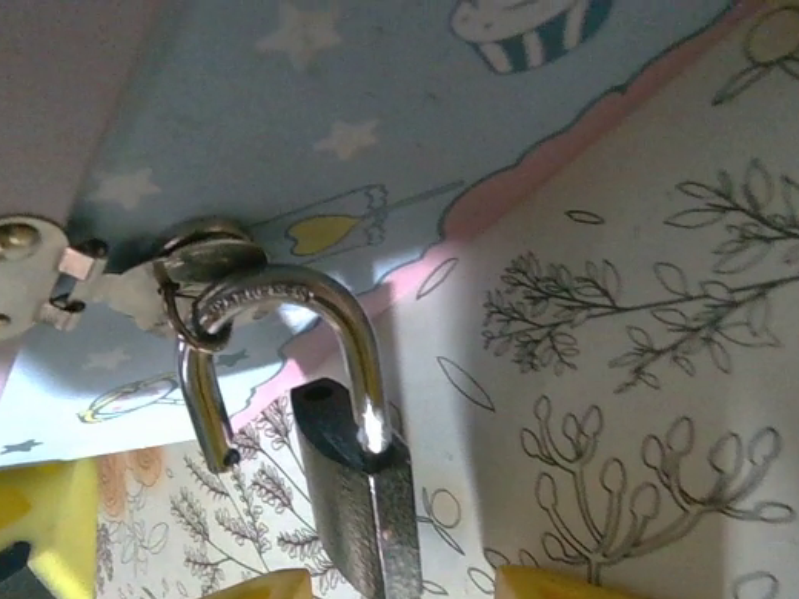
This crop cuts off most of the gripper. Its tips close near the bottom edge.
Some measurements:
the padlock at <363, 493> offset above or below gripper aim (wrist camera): Up: 15 millimetres.
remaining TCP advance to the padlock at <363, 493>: 7 millimetres.
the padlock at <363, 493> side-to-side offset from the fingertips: Left: 6 millimetres.
